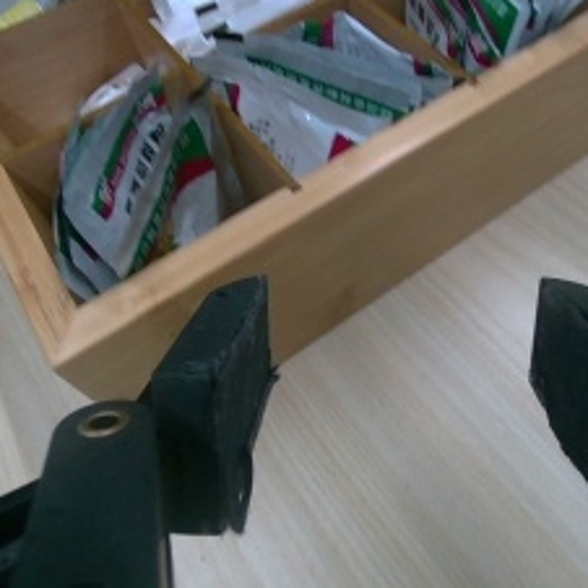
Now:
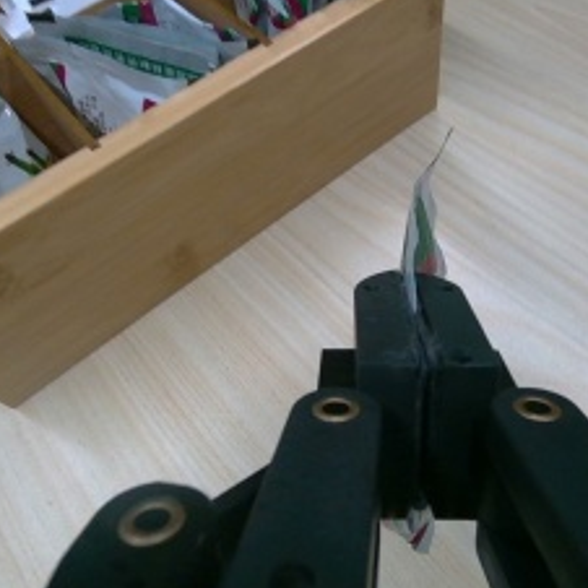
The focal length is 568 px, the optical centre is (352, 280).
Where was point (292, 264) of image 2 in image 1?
[451, 312]
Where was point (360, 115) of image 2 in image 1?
[534, 157]
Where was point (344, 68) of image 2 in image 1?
[538, 111]
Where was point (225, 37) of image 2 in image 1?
[422, 71]
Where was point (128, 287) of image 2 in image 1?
[289, 329]
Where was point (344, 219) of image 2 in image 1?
[505, 267]
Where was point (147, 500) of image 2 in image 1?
on the gripper
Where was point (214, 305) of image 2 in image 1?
[369, 351]
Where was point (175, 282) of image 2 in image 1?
[329, 323]
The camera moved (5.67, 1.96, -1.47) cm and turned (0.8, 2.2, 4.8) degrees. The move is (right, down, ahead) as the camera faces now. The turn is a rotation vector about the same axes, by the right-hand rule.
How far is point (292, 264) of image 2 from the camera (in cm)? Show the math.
Same point in image 1: (451, 312)
Lens distortion: small
Without the rotation = (451, 312) rotated by (-0.8, -2.2, -4.8) degrees = (431, 312)
Disparity in x = 431 - 292 = 139 px
Pixels from centre = 431 - 352 = 79 px
Depth = (focal length * move right - pixels from centre * move ahead) / disparity = (568 * 5.67 - 79 * (-1.47)) / 139 = (3220.56 - (-116.13)) / 139 = 3336.69 / 139 = 24.0 cm
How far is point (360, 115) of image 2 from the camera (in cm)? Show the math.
Same point in image 1: (534, 157)
Lens distortion: small
Without the rotation = (534, 157) rotated by (-0.8, -2.2, -4.8) degrees = (499, 153)
Disparity in x = 499 - 360 = 139 px
Pixels from centre = 499 - 352 = 147 px
Depth = (focal length * move right - pixels from centre * move ahead) / disparity = (568 * 5.67 - 147 * (-1.47)) / 139 = (3220.56 - (-216.09)) / 139 = 3436.65 / 139 = 24.7 cm
